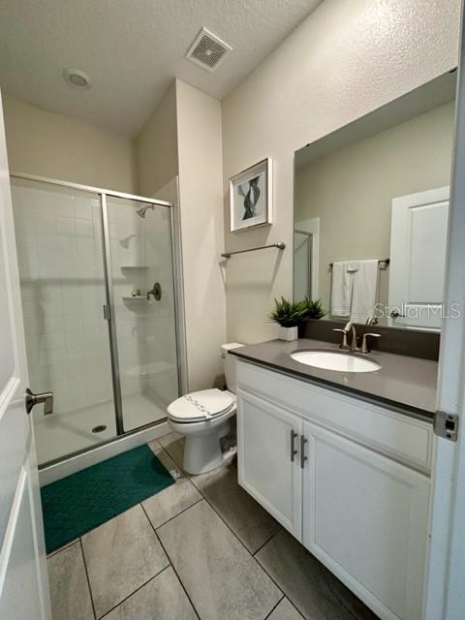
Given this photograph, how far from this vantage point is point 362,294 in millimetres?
1269

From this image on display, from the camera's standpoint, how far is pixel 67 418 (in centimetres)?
206

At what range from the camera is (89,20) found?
1377mm

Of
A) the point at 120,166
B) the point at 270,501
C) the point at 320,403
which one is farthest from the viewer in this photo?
the point at 120,166

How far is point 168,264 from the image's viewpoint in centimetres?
211

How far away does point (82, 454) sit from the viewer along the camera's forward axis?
164cm

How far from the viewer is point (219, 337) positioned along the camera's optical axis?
215 cm

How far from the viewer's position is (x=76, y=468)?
63.3 inches

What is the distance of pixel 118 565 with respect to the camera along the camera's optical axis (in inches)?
41.9

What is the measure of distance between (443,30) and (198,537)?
7.74 ft

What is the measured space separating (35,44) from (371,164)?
2.09 metres

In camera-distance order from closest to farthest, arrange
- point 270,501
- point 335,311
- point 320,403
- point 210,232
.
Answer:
1. point 320,403
2. point 270,501
3. point 335,311
4. point 210,232

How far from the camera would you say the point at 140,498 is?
139 cm

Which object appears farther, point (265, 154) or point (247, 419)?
point (265, 154)

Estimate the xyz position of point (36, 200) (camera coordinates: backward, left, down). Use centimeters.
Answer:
(-189, 150, -84)

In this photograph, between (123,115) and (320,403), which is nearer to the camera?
(320,403)

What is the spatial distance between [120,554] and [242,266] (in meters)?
1.75

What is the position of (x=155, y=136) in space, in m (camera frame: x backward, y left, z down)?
(-2.12, 0.66, -1.49)

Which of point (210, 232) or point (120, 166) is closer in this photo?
point (210, 232)

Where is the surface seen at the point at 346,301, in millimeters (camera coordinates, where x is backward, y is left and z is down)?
(-1331, -611, -44)

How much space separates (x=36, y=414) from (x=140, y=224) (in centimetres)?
177

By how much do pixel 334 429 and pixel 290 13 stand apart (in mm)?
2084

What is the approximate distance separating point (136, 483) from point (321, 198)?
2.01m
